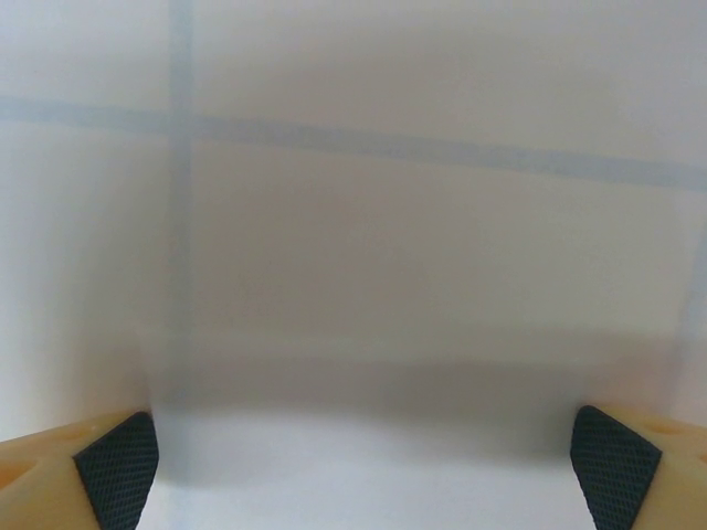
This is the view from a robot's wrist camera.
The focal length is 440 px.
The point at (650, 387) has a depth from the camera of 3.4 inches.
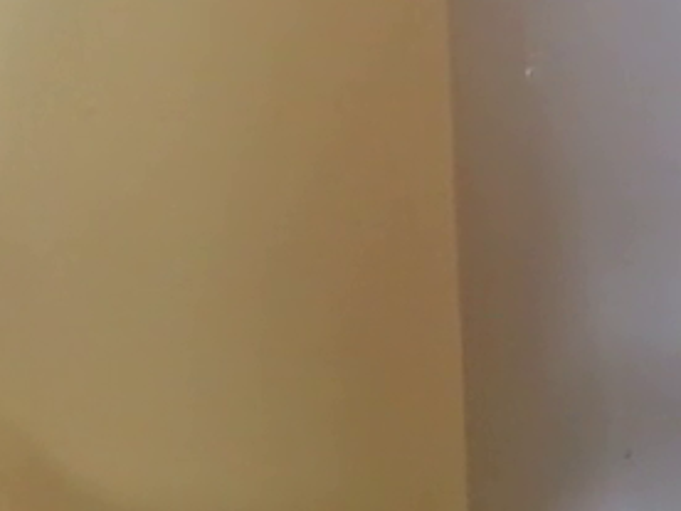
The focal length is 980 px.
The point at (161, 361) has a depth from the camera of 3.4 inches.
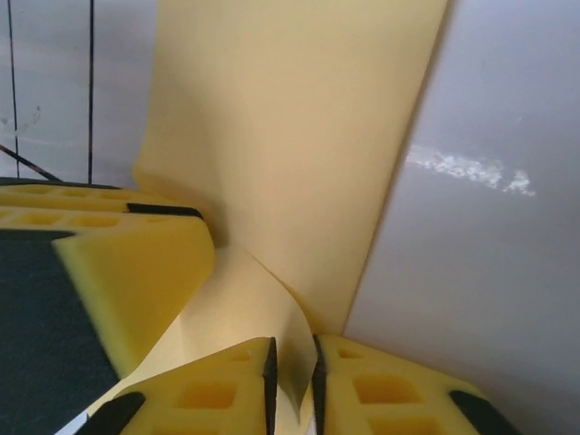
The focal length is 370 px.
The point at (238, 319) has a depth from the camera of 4.4 inches.
